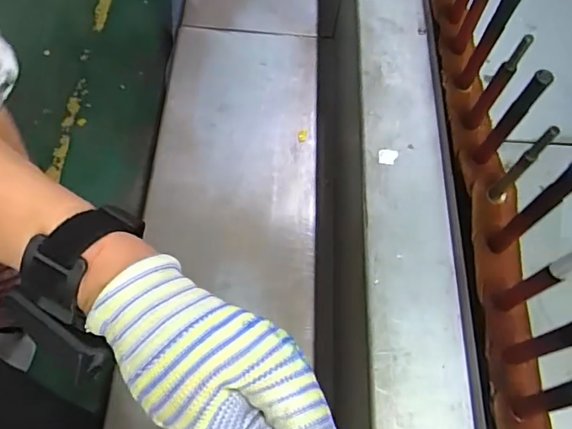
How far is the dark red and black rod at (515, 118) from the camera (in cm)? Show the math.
Endpoints: (549, 70), (476, 161)
True size: about 11.1 cm
Size in pixels = sqrt((549 - 476)^2 + (161 - 70)^2) = 117 px
Focal length: about 500 px
Distance from the camera = focal length * true size / size in pixels = 500 * 11.1 / 117 = 47.4 cm
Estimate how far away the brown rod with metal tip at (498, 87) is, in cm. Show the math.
Endpoints: (532, 35), (466, 127)
True size: about 11.5 cm
Size in pixels = sqrt((532 - 466)^2 + (127 - 35)^2) = 113 px
Distance from the camera = focal length * true size / size in pixels = 500 * 11.5 / 113 = 50.9 cm
